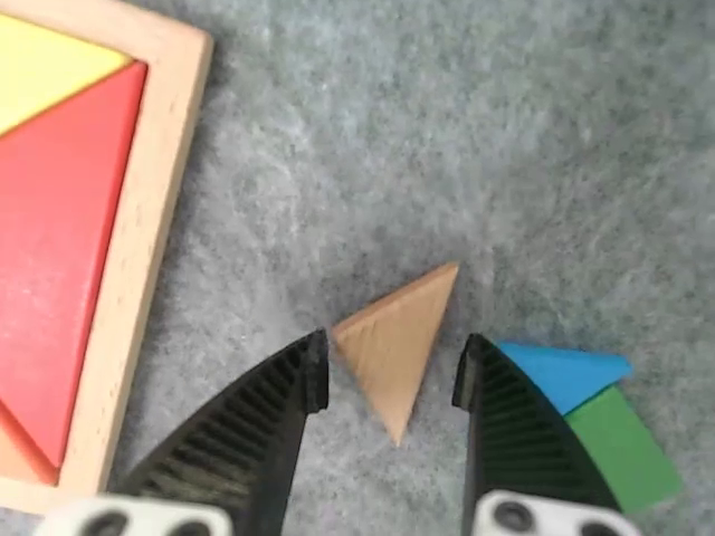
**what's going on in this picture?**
a gripper with two black fingers is over a grey surface with some coloured puzzle pieces and part of a wooden tray in view.

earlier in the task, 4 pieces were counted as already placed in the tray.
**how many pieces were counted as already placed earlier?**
4 pieces were counted as already placed.

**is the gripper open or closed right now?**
open

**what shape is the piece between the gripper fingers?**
it's a triangle.

**What distance separates the surface at <186, 438> from the plain wooden triangle seen at <400, 325>?**
Roughly 54 millimetres in a straight line.

